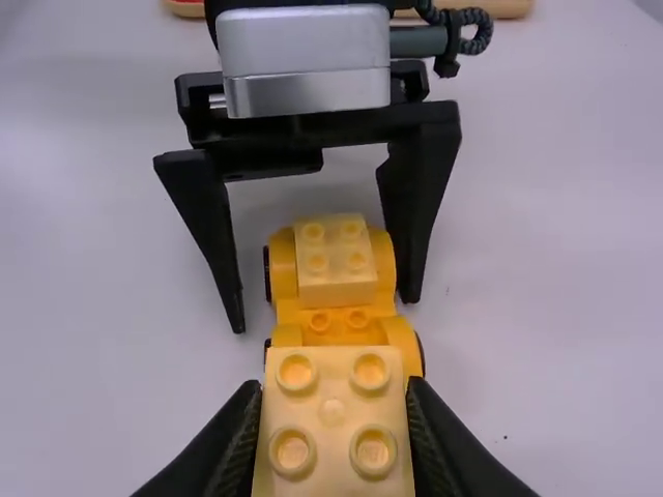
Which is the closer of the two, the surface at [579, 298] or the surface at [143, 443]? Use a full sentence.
From the camera's viewpoint, the closer of the surface at [579, 298] and the surface at [143, 443] is the surface at [143, 443].
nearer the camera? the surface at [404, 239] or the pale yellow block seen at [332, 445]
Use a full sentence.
The nearer to the camera, of the surface at [404, 239] and the pale yellow block seen at [332, 445], is the pale yellow block seen at [332, 445].
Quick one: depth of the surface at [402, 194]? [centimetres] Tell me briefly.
The surface at [402, 194] is at a depth of 17 cm.
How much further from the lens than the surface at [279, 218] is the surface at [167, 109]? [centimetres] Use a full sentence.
In this image, the surface at [167, 109] is behind the surface at [279, 218] by roughly 6 cm.
